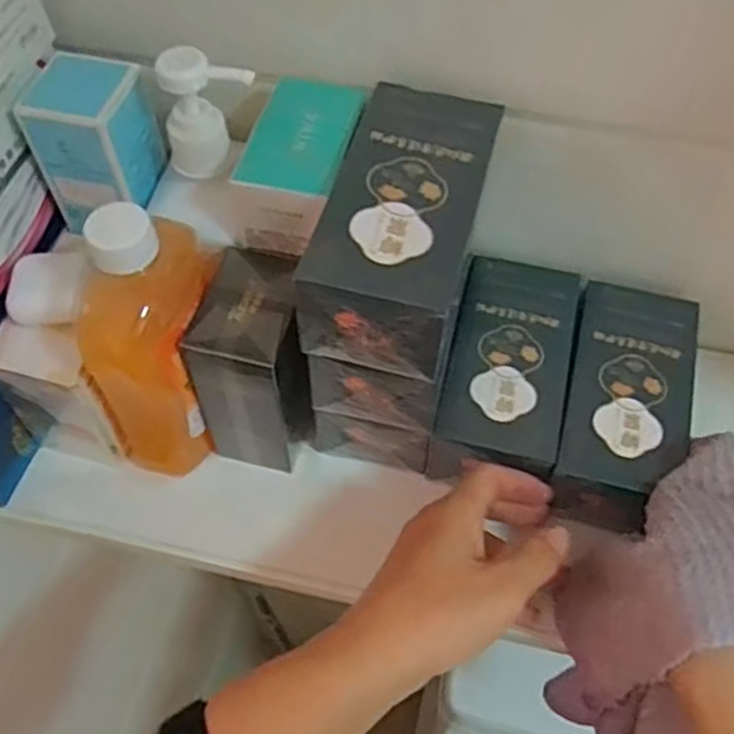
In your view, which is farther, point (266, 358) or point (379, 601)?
point (266, 358)

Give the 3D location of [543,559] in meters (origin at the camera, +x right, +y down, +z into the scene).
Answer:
(0.083, 0.091, 0.359)

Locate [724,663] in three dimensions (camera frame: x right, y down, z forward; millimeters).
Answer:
(147, 122, 313)

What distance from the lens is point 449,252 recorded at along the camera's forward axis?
0.329m

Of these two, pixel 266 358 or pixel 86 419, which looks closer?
pixel 266 358

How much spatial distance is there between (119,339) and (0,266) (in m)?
0.104

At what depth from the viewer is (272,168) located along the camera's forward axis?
375 millimetres

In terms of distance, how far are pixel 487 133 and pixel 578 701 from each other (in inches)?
12.08

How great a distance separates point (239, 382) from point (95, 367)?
0.232 ft

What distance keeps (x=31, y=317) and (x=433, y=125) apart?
0.756ft

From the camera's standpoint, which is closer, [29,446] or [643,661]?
[643,661]

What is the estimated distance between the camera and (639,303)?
459 millimetres

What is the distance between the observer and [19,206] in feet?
1.337

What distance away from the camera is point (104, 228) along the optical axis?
33.7 centimetres

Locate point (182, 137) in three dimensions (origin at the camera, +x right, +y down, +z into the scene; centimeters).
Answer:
(-9.3, -11.6, 38.4)

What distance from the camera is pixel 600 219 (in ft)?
1.618

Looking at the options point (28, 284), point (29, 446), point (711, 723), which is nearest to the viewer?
point (711, 723)

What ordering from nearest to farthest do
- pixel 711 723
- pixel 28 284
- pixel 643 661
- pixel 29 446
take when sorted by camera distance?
pixel 711 723, pixel 643 661, pixel 28 284, pixel 29 446

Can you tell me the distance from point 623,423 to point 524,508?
0.071 m

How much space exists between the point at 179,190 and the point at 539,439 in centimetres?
23.5

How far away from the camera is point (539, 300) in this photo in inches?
18.07

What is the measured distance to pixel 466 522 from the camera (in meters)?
0.352

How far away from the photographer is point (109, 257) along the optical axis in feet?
1.111
